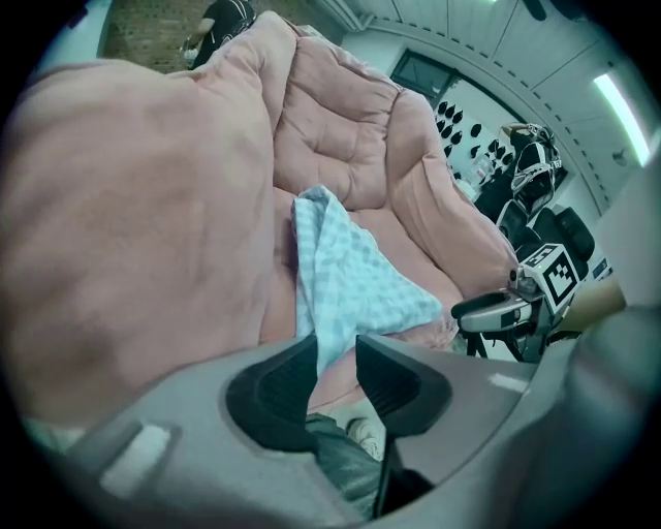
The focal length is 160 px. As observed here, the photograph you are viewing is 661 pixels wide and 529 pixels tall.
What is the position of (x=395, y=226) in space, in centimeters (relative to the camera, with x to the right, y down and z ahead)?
(16.4, -8.1, 39.4)

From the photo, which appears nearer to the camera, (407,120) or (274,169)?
(274,169)

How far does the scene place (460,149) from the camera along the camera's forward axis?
184.3 centimetres

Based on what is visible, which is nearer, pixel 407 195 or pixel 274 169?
pixel 274 169

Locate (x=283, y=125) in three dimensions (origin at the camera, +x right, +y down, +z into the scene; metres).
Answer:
(-0.116, -0.305, 0.286)

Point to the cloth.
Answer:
[351,279]

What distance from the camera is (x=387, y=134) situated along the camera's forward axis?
42.9 centimetres

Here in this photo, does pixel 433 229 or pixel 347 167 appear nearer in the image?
pixel 433 229

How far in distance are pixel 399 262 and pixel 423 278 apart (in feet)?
0.211

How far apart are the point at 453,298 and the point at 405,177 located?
36.4cm

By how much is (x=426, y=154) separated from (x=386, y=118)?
0.187m

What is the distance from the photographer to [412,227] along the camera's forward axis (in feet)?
1.240

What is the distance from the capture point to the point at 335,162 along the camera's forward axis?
1.314 ft

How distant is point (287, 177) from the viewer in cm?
31.5

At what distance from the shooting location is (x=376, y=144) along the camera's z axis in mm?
411

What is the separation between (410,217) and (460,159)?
9.563 feet

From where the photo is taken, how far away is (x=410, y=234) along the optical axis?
1.265 ft

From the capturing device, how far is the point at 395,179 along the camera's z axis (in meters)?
0.439
